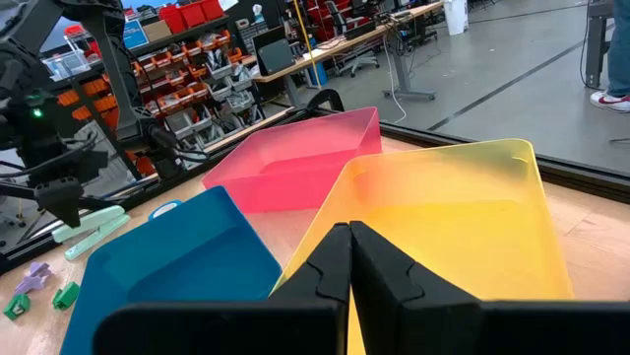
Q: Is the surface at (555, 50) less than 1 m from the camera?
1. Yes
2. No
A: 2
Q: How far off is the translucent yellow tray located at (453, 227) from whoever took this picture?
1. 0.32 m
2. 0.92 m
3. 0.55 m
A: 1
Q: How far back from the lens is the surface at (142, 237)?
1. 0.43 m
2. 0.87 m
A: 1
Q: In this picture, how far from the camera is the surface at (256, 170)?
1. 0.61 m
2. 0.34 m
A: 1
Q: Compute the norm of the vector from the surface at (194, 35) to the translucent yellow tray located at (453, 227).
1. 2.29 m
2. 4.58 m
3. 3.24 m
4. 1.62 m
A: 1
